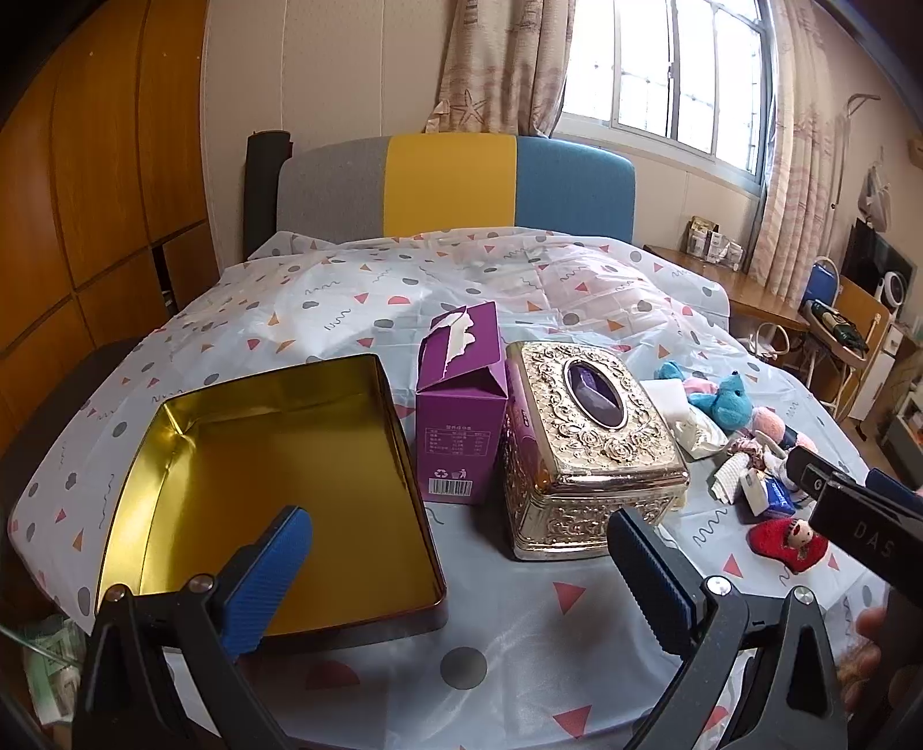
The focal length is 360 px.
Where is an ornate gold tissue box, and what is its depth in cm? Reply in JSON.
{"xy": [588, 446], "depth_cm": 21.2}
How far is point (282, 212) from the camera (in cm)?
91.5
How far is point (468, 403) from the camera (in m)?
0.224
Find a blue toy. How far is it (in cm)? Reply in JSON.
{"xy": [728, 407], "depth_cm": 34.8}
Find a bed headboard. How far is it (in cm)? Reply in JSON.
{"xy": [402, 186], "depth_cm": 87.5}
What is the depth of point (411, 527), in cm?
27.0
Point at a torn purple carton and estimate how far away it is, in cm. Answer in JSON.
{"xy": [462, 373], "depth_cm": 21.1}
